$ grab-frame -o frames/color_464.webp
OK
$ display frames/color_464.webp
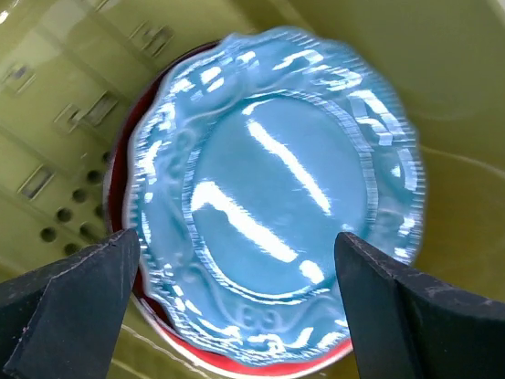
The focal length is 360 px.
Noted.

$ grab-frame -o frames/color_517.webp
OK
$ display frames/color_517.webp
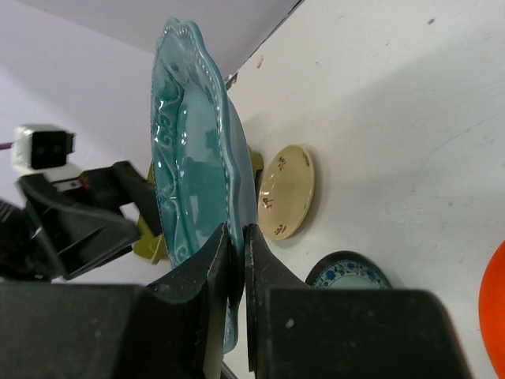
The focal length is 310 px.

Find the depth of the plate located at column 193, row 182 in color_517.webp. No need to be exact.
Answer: 225 millimeters.
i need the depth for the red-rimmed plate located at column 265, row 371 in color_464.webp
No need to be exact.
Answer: 226 millimeters.
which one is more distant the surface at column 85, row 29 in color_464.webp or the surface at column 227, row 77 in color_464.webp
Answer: The surface at column 85, row 29 in color_464.webp.
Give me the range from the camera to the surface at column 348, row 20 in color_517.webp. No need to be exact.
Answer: 452 millimeters.
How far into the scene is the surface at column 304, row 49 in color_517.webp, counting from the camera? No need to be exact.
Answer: 556 millimeters.
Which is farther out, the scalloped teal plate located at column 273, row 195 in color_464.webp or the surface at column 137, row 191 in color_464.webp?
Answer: The scalloped teal plate located at column 273, row 195 in color_464.webp.
